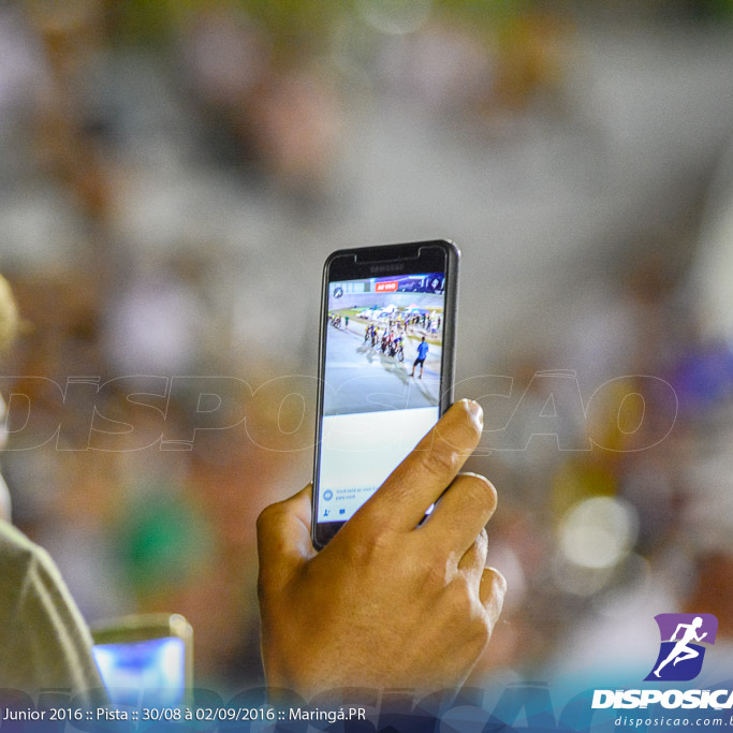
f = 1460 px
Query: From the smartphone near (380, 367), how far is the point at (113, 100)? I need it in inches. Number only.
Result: 5.3
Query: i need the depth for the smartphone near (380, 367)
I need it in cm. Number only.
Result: 43.1
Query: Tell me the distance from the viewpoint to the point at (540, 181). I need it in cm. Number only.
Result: 49.0
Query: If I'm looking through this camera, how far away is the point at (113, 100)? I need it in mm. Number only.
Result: 487
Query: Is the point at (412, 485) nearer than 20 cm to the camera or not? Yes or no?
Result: no
